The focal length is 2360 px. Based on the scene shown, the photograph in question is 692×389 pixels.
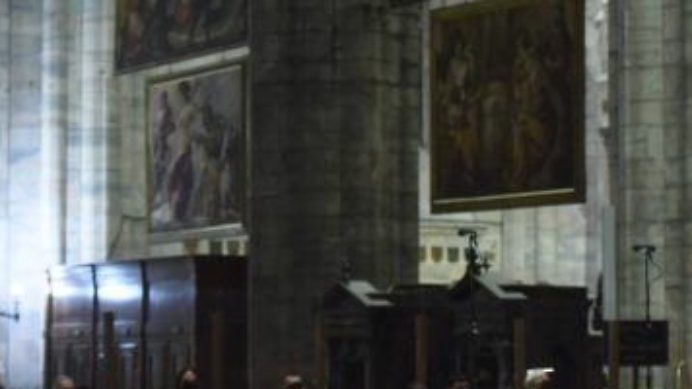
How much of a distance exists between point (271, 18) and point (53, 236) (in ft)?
31.8

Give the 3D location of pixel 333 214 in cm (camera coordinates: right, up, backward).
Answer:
(-14, -23, -2608)

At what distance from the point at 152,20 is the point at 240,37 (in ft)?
9.12

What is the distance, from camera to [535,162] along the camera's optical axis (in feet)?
82.6

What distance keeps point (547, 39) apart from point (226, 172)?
26.0 ft

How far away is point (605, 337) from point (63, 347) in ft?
42.8

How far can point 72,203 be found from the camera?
35198mm

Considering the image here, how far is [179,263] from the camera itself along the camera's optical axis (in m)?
31.2

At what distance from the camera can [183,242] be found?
33.6 metres

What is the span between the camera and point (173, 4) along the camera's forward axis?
31790 millimetres

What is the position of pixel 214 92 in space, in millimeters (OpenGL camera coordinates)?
(-1775, 1382, -32069)

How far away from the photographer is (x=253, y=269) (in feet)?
87.7

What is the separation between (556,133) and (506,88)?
104 centimetres

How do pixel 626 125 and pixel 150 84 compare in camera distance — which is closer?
pixel 626 125

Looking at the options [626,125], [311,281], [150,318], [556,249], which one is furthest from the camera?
[556,249]

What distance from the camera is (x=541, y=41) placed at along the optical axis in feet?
82.2

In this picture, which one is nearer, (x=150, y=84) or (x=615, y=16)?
(x=615, y=16)

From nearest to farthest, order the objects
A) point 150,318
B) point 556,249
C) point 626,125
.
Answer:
point 626,125
point 150,318
point 556,249

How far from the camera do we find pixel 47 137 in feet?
116

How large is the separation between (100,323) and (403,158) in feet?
25.2

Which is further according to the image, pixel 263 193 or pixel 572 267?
pixel 572 267

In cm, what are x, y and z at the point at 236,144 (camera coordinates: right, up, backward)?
(-146, 66, -3144)

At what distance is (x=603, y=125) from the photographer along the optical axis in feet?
116
